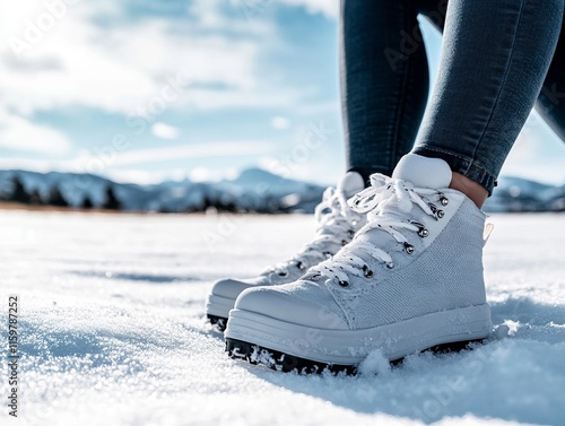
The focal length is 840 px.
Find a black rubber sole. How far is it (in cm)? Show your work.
Location: (312, 365)
Edges: (231, 356), (481, 340)
Apparent size = √((481 − 231)² + (356 − 340)²) = 251 px
Physical size ≈ 24.4 cm
Depth = focal length × physical size / apparent size = 840 × 24.4 / 251 = 81.7 cm
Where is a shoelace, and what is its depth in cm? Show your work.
Location: (382, 222)
Edges: (329, 279), (417, 188)
Apparent size = √((417 − 329)² + (279 − 188)²) = 127 px
Physical size ≈ 13.5 cm
Depth = focal length × physical size / apparent size = 840 × 13.5 / 127 = 89.3 cm
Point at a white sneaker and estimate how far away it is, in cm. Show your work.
Location: (379, 283)
Edges: (248, 359), (483, 217)
Apparent size = √((483 − 248)² + (359 − 217)²) = 275 px
Physical size ≈ 28.5 cm
Depth = focal length × physical size / apparent size = 840 × 28.5 / 275 = 87.1 cm
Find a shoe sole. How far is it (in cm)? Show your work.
Location: (351, 340)
Edges: (227, 342), (489, 329)
Apparent size = √((489 − 227)² + (342 − 329)²) = 262 px
Physical size ≈ 25.9 cm
Depth = focal length × physical size / apparent size = 840 × 25.9 / 262 = 83.0 cm
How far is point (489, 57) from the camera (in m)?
0.874
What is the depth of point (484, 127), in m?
0.880
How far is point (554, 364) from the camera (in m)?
0.727
